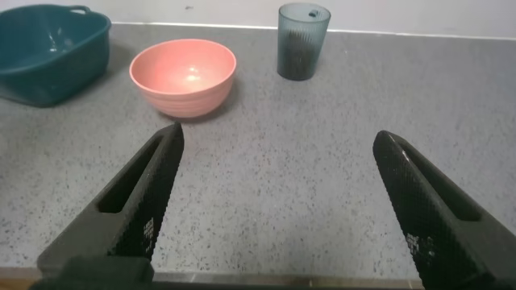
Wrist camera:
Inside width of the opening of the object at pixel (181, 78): 14 cm
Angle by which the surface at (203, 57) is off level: 70°
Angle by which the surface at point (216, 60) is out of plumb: 22°
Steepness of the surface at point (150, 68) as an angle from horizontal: 72°
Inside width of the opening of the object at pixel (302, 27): 8 cm
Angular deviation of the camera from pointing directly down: 44°
